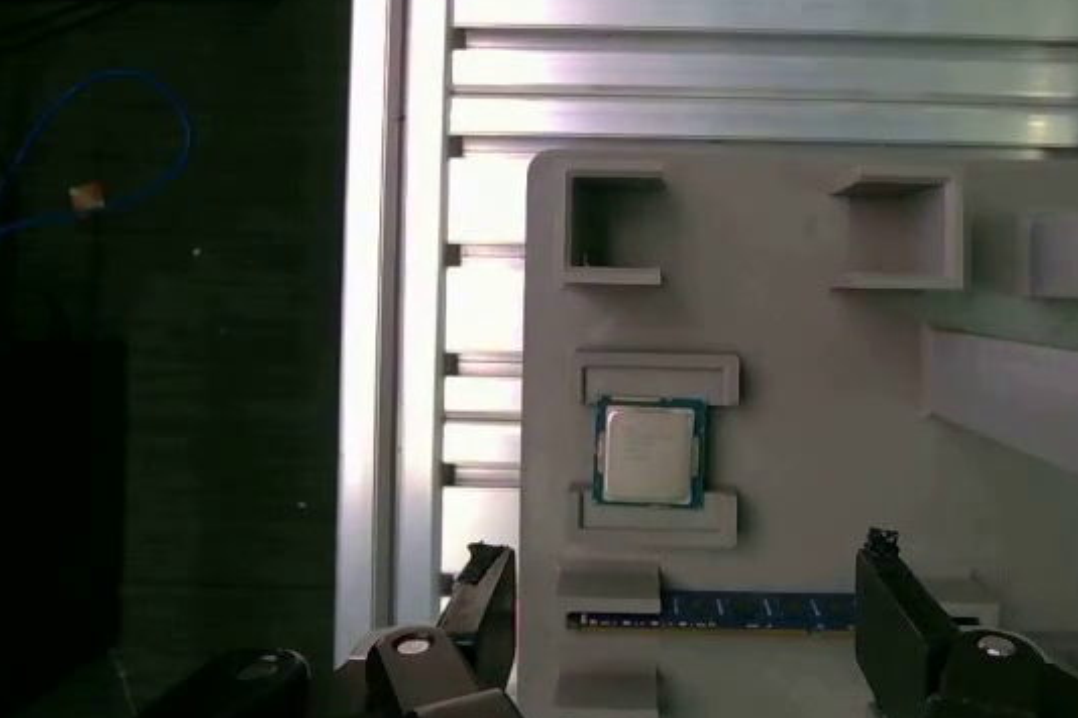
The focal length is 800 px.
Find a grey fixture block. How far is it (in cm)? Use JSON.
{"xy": [606, 374], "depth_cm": 27.6}
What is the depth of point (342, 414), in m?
0.291
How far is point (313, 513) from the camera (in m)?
1.144
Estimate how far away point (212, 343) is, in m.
1.150
